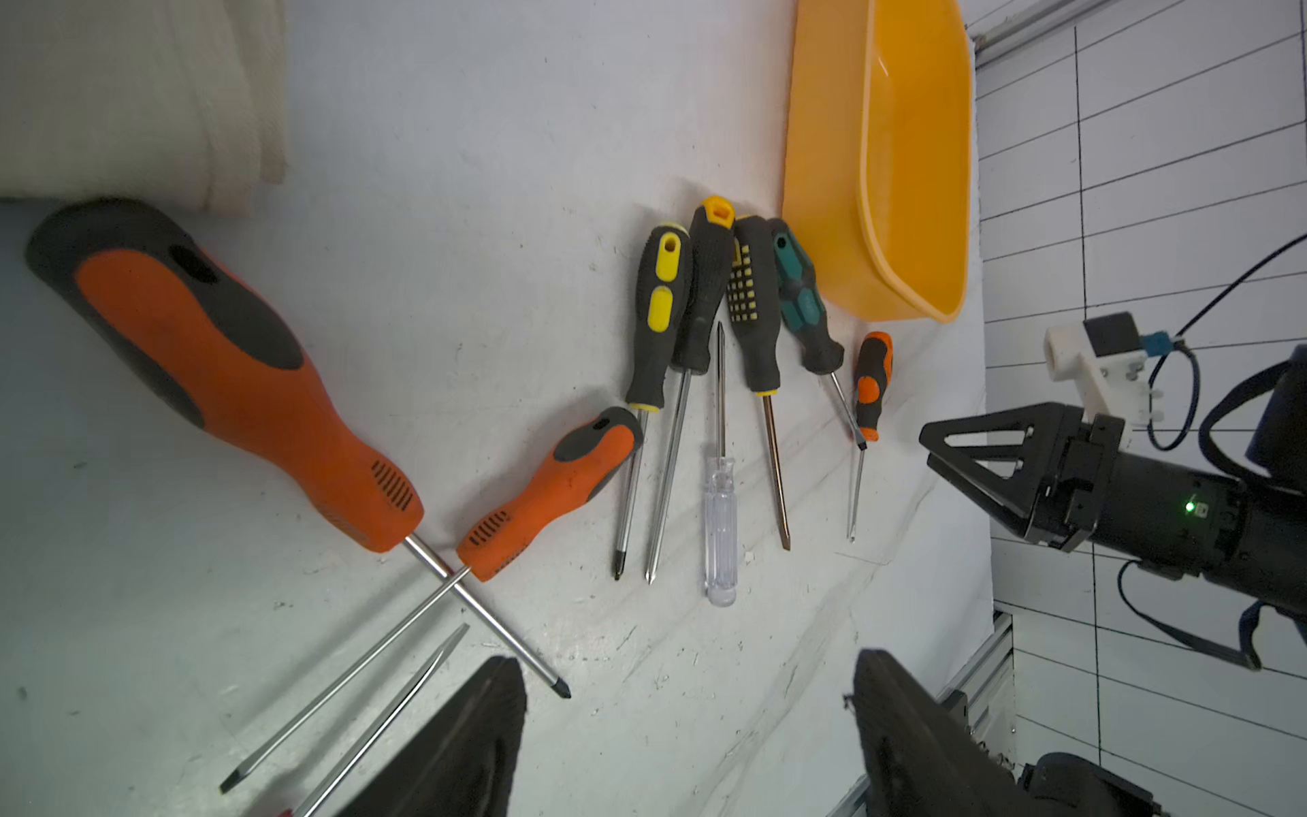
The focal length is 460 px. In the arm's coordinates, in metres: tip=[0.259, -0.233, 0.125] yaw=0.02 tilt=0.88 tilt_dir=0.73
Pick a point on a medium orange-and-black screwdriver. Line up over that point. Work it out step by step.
Medium orange-and-black screwdriver: pixel (559, 487)
Spot straight below the gripper: (496, 572)
Error right in the picture ~ 0.022 m
Error up in the picture ~ 0.027 m
Picture right, in the arm's axes = (cos(yaw), sin(yaw)) = (cos(0.02), sin(0.02)) = (1.000, 0.020)
Picture up, in the arm's axes = (-sin(yaw), cos(yaw)) = (-0.020, 1.000)
Move = error right * picture right + error up * picture up = 0.022 * (1.000, 0.020) + 0.027 * (-0.020, 1.000) = (0.021, 0.027) m
Target = tip + move = (0.259, -0.233) + (0.021, 0.027) = (0.280, -0.206) m
Distance to move = sqrt(0.021**2 + 0.027**2) = 0.034 m
Lined up before moving (within 0.02 m)? 0.034 >= 0.02, so no
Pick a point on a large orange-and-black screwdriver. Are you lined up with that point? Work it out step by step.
Large orange-and-black screwdriver: pixel (226, 367)
Spot straight below the gripper: (496, 572)
Error right in the picture ~ -0.071 m
Error up in the picture ~ 0.060 m
Picture right, in the arm's axes = (cos(yaw), sin(yaw)) = (cos(0.02), sin(0.02)) = (1.000, 0.020)
Picture up, in the arm's axes = (-sin(yaw), cos(yaw)) = (-0.020, 1.000)
Move = error right * picture right + error up * picture up = -0.071 * (1.000, 0.020) + 0.060 * (-0.020, 1.000) = (-0.072, 0.059) m
Target = tip + move = (0.259, -0.233) + (-0.072, 0.059) = (0.187, -0.174) m
Distance to move = sqrt((-0.072)**2 + 0.059**2) = 0.093 m
Lined up (within 0.02 m)? 0.093 >= 0.02, so no
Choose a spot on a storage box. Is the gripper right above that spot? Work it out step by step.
Storage box: pixel (826, 175)
Spot straight below the gripper: (496, 572)
Error right in the picture ~ 0.185 m
Error up in the picture ~ 0.192 m
Picture right, in the arm's axes = (cos(yaw), sin(yaw)) = (cos(0.02), sin(0.02)) = (1.000, 0.020)
Picture up, in the arm's axes = (-sin(yaw), cos(yaw)) = (-0.020, 1.000)
Move = error right * picture right + error up * picture up = 0.185 * (1.000, 0.020) + 0.192 * (-0.020, 1.000) = (0.181, 0.196) m
Target = tip + move = (0.259, -0.233) + (0.181, 0.196) = (0.440, -0.037) m
Distance to move = sqrt(0.181**2 + 0.196**2) = 0.267 m
Lined up (within 0.02 m)? 0.267 >= 0.02, so no
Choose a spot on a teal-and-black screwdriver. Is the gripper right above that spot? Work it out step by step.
Teal-and-black screwdriver: pixel (800, 298)
Spot straight below the gripper: (496, 572)
Error right in the picture ~ 0.178 m
Error up in the picture ~ 0.123 m
Picture right, in the arm's axes = (cos(yaw), sin(yaw)) = (cos(0.02), sin(0.02)) = (1.000, 0.020)
Picture up, in the arm's axes = (-sin(yaw), cos(yaw)) = (-0.020, 1.000)
Move = error right * picture right + error up * picture up = 0.178 * (1.000, 0.020) + 0.123 * (-0.020, 1.000) = (0.176, 0.127) m
Target = tip + move = (0.259, -0.233) + (0.176, 0.127) = (0.435, -0.106) m
Distance to move = sqrt(0.176**2 + 0.127**2) = 0.217 m
Lined up (within 0.02 m)? 0.217 >= 0.02, so no
